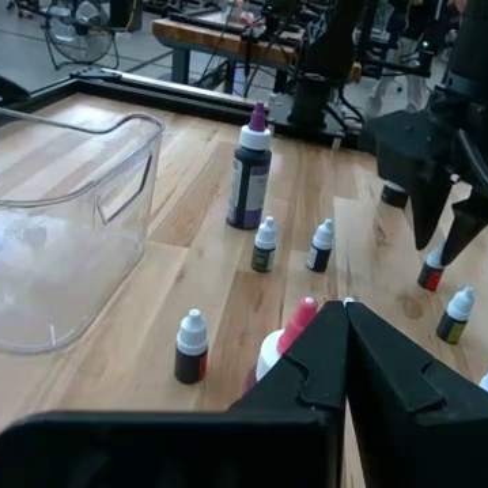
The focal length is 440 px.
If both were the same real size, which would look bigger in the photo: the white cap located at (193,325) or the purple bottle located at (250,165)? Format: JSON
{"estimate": "the white cap"}

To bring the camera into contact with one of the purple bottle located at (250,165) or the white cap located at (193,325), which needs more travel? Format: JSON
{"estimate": "the purple bottle"}

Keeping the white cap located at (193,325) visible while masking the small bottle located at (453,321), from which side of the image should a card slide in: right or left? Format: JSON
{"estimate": "right"}

